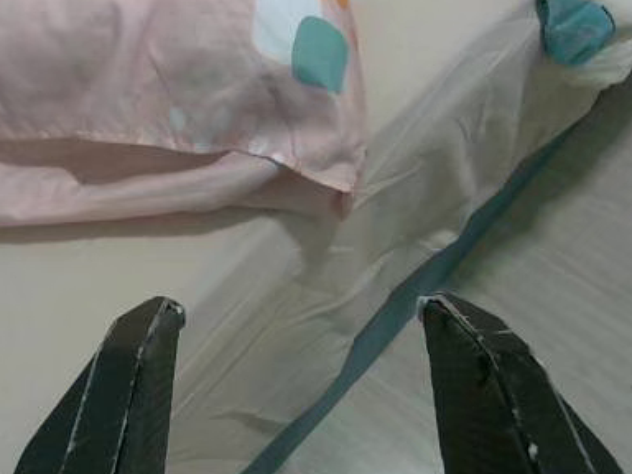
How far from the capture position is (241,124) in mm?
449

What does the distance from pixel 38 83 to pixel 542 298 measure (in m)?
0.76

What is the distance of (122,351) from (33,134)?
0.43 m

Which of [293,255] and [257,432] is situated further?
[257,432]

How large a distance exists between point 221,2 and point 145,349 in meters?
0.38

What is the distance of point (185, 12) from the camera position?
0.43 m

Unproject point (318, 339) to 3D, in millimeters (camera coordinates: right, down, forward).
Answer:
(0, 90, 586)

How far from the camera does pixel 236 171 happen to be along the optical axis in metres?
0.46

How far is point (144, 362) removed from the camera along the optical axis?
86 millimetres

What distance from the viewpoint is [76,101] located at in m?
0.45

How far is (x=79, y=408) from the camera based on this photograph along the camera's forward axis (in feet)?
0.25

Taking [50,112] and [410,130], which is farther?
[410,130]

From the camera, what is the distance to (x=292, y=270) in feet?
1.64

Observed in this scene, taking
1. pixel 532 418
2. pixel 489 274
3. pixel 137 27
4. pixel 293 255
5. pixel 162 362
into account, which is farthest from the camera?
pixel 489 274

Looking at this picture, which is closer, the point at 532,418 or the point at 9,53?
the point at 532,418

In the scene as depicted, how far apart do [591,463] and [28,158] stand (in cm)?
48.1

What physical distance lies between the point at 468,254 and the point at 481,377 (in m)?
0.95

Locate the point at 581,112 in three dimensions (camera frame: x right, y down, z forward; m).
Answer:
(0.323, -0.152, 0.858)

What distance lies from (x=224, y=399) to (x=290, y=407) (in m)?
0.11

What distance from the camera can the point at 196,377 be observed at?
1.560ft

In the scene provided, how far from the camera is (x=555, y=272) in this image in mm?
999

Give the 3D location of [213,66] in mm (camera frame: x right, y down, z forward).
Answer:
(-68, -111, 435)

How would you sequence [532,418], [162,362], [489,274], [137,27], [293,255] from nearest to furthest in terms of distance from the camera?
1. [532,418]
2. [162,362]
3. [137,27]
4. [293,255]
5. [489,274]
